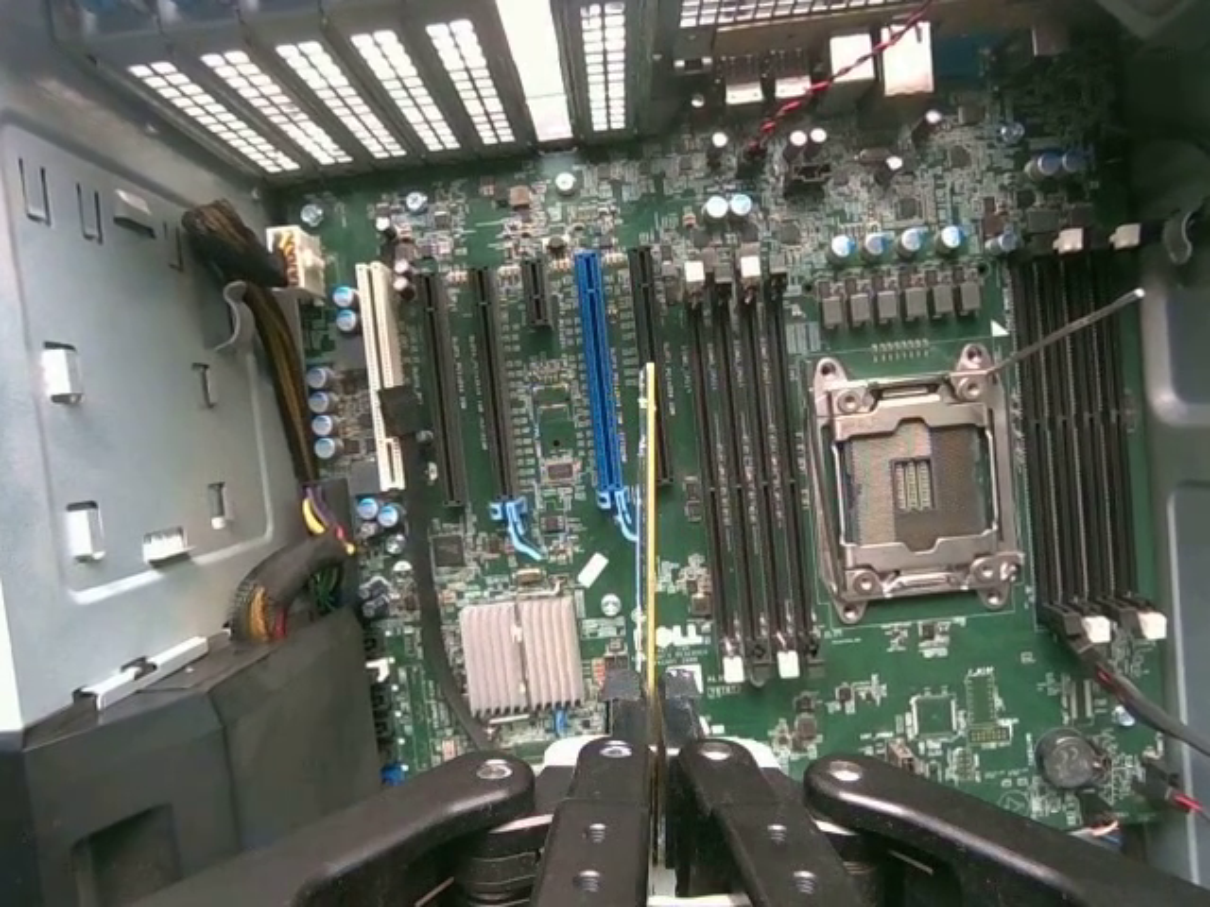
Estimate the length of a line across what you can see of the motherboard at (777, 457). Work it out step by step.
True size ≈ 30.5 cm
Edge pixels: (353, 497), (1138, 424)
Apparent size = sqrt((1138 - 353)^2 + (497 - 424)^2) = 788 px
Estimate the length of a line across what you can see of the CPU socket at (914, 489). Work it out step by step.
True size ≈ 8.3 cm
Edge pixels: (903, 378), (925, 595)
Apparent size = sqrt((925 - 903)^2 + (595 - 378)^2) = 218 px
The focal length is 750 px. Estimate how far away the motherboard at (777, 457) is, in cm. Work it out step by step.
Distance = focal length * true size / apparent size = 750 * 30.5 / 788 = 29.0 cm
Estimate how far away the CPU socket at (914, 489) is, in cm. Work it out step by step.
Distance = focal length * true size / apparent size = 750 * 8.3 / 218 = 28.6 cm
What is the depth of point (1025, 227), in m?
0.28
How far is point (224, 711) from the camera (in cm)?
18.5
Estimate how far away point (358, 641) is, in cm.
27.0
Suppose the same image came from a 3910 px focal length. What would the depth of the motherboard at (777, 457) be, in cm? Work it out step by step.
Distance = focal length * true size / apparent size = 3910 * 30.5 / 788 = 151.3 cm
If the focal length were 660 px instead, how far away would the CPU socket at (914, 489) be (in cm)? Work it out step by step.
Distance = focal length * true size / apparent size = 660 * 8.3 / 218 = 25.1 cm
